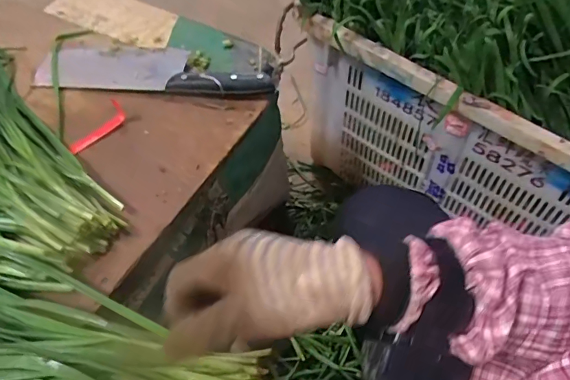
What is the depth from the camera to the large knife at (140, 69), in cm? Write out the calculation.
Edges: (39, 66), (278, 77)
True size parallel to the image plane: about 28.5 cm
Size in the image = sqrt((278 - 39)^2 + (77 - 66)^2) = 239 px
Focal length: about 450 px
Distance from the camera = focal length * true size / size in the image = 450 * 28.5 / 239 = 53.7 cm
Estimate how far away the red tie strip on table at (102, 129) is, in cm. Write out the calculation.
Edges: (120, 106), (74, 155)
True size parallel to the image plane: about 7.3 cm
Size in the image = sqrt((120 - 74)^2 + (155 - 106)^2) = 67 px
Distance from the camera = focal length * true size / size in the image = 450 * 7.3 / 67 = 49.0 cm
